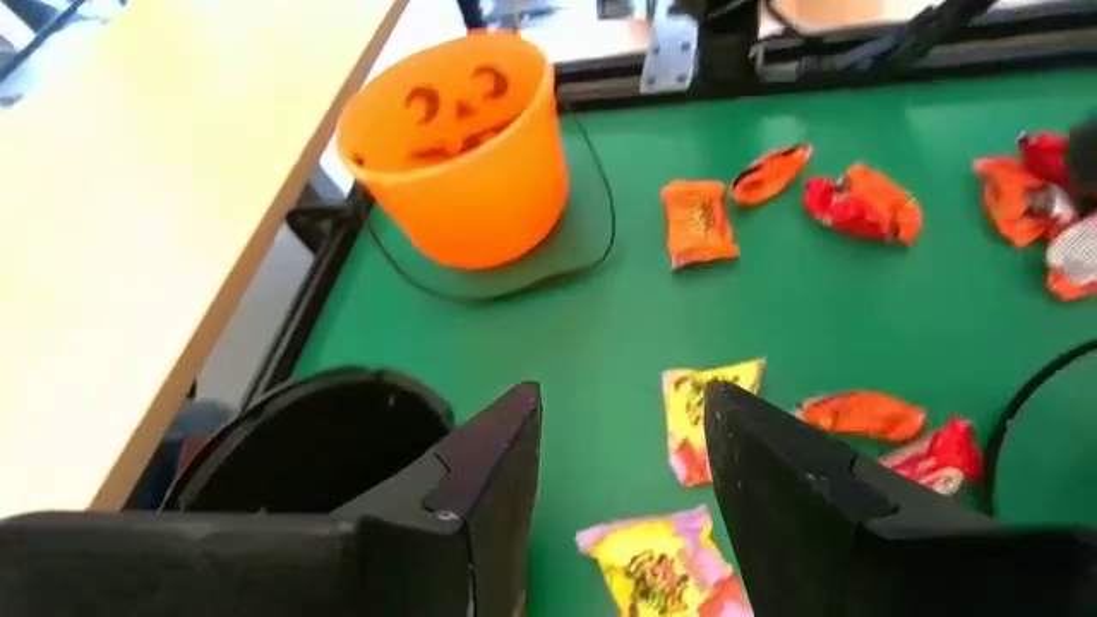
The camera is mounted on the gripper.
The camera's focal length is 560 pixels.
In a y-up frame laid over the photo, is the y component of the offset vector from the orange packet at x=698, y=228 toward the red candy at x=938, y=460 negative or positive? negative
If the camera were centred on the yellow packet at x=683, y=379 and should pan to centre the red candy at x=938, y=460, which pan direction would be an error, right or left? left
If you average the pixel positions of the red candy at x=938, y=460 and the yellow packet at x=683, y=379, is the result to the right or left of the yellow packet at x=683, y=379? right
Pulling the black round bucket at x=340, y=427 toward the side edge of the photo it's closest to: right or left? left
